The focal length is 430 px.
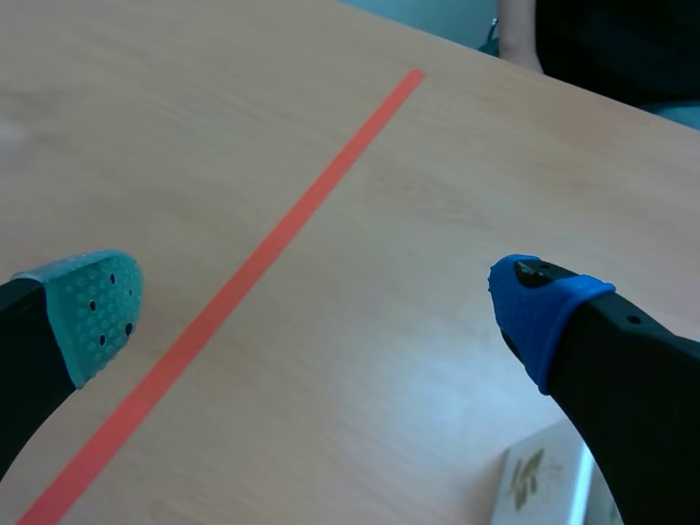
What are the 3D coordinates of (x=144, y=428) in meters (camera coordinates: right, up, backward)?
(-0.144, -0.114, -0.287)

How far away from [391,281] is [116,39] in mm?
462

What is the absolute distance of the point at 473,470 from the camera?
29.5cm

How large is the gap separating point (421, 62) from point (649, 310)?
0.390m

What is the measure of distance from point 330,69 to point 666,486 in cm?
54.1

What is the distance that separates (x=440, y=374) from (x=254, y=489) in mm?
154

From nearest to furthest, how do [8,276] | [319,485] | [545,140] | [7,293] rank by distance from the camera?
[7,293], [319,485], [8,276], [545,140]

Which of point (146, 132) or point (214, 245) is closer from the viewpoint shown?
point (214, 245)

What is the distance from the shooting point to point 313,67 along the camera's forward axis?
0.526 meters

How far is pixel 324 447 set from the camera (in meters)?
0.293

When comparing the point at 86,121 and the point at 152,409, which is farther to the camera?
the point at 86,121

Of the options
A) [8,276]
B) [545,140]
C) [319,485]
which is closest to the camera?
[319,485]

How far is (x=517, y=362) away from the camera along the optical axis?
34.2 centimetres

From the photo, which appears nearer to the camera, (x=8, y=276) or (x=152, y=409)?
(x=152, y=409)

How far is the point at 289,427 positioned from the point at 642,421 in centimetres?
26.4

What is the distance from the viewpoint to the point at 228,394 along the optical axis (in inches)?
12.01

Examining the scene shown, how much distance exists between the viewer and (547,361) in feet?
0.304

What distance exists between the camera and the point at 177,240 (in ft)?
1.217

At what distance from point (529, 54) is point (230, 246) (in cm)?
66.3

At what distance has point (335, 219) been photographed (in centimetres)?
40.0

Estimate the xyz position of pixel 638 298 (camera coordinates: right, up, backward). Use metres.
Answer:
(0.258, -0.035, -0.388)

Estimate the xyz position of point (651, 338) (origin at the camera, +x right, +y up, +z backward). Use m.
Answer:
(0.047, -0.013, -0.068)

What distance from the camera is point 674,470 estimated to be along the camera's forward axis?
0.063 metres
